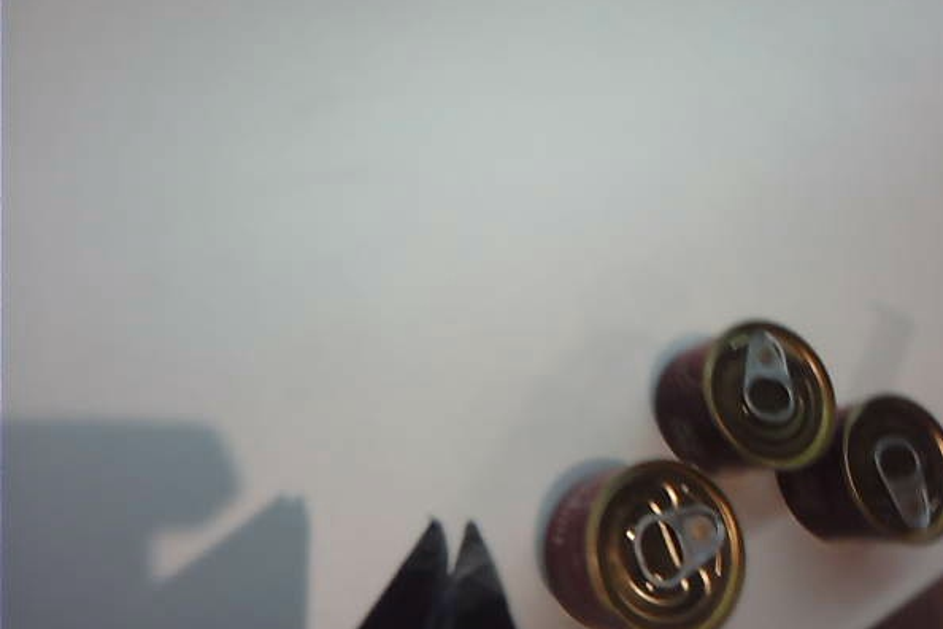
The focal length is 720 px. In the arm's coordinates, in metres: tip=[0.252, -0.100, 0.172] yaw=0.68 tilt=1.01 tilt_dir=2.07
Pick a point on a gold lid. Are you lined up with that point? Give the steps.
Gold lid: pixel (664, 547)
Spot straight below the gripper: (349, 596)
Gap right in the picture ≈ 0.089 m
Gap up in the picture ≈ 0.015 m
Picture right, in the arm's axes = (cos(yaw), sin(yaw)) = (cos(0.68), sin(0.68)) = (0.778, 0.629)
Picture up, in the arm's axes = (-sin(yaw), cos(yaw)) = (-0.629, 0.778)
Move = gap right × picture right + gap up × picture up = 0.089 × (0.778, 0.629) + 0.015 × (-0.629, 0.778) = (0.060, 0.068) m
Goal = tip + move = (0.252, -0.100) + (0.060, 0.068) = (0.312, -0.032) m
Distance to move = √(0.060² + 0.068²) = 0.091 m
Lined up (within 0.02 m)? 0.091 ≥ 0.02, so no
